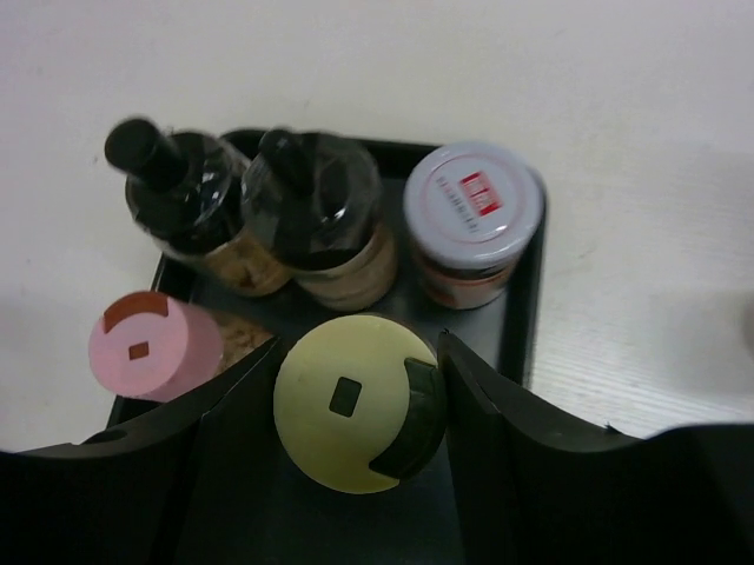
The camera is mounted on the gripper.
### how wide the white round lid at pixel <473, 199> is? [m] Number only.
0.062

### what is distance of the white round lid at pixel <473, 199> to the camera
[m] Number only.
0.210

